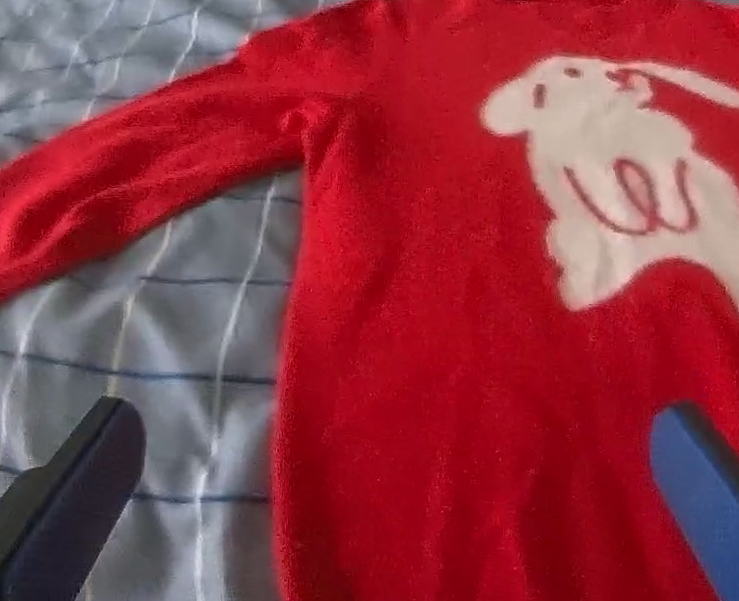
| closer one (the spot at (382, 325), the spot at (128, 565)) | spot at (128, 565) |
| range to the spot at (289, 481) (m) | 0.213 |
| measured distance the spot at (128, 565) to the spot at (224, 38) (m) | 0.356 |
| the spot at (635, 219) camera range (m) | 0.272 |
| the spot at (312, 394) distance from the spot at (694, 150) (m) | 0.247 |
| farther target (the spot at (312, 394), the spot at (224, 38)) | spot at (224, 38) |
